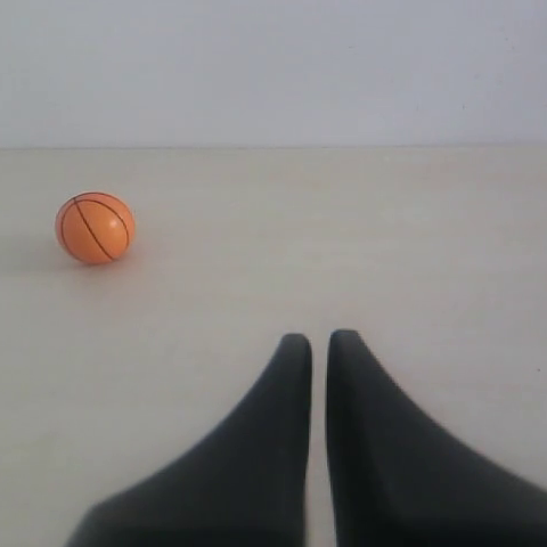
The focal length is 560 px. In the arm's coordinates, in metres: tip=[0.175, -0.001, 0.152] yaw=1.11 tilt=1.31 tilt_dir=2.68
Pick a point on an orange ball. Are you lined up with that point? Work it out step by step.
Orange ball: pixel (95, 228)
Going straight down, the gripper lands: below the picture
Offset right in the picture ≈ -0.184 m
Offset up in the picture ≈ 0.305 m
Picture right, in the arm's axes = (cos(yaw), sin(yaw)) = (cos(1.11), sin(1.11)) = (0.445, 0.896)
Picture up, in the arm's axes = (-sin(yaw), cos(yaw)) = (-0.896, 0.445)
Move = offset right × picture right + offset up × picture up = -0.184 × (0.445, 0.896) + 0.305 × (-0.896, 0.445) = (-0.355, -0.029) m
Target = tip + move = (0.175, -0.001) + (-0.355, -0.029) = (-0.180, -0.030) m
Length of the move = √((-0.355)² + (-0.029)²) = 0.356 m
Lined up (within 0.02 m)? 0.356 ≥ 0.02, so no
